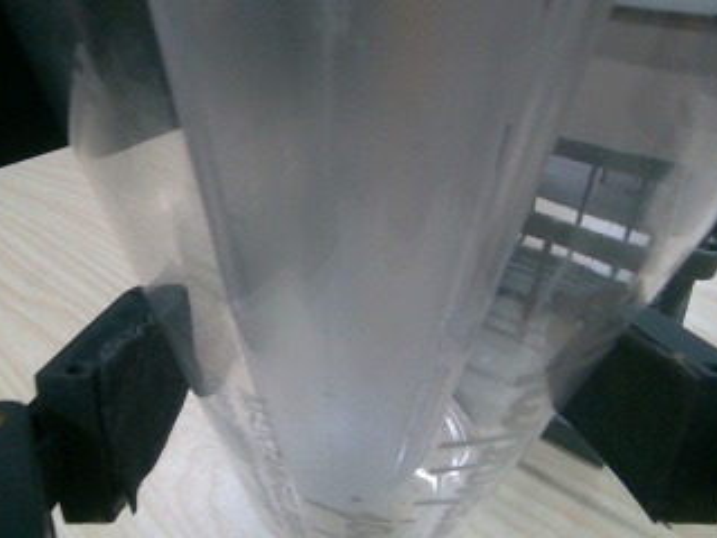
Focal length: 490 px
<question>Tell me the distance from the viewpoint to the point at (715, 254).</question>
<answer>Approx. 15.2 centimeters</answer>
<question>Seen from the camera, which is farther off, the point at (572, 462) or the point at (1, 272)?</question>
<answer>The point at (1, 272)</answer>
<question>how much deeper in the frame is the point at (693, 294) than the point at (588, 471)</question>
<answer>Approx. 10.3 centimeters</answer>
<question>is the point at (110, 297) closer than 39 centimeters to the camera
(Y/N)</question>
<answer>Y</answer>
